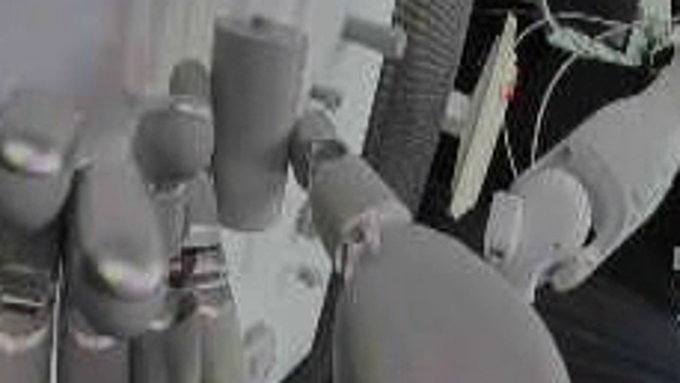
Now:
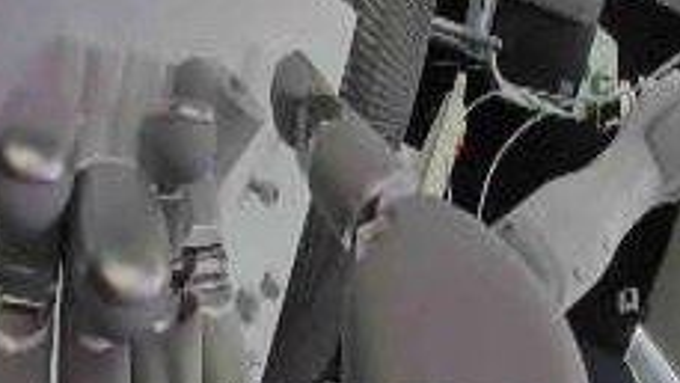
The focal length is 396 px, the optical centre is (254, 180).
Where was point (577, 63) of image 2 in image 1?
[629, 6]
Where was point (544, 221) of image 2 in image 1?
[602, 142]
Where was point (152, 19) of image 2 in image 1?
out of view
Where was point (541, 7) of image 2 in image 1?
out of view
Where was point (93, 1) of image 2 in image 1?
out of view
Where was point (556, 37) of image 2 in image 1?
out of view
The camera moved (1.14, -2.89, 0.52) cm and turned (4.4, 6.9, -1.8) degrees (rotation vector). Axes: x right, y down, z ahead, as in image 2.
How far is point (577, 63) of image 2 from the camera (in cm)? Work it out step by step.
Match in image 1: (629, 6)
Lens distortion: too large to triangulate
Depth by eye ~ 93.2 cm
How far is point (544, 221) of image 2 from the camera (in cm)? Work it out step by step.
Match in image 1: (602, 142)
Lens distortion: too large to triangulate
Depth by eye ~ 34.7 cm
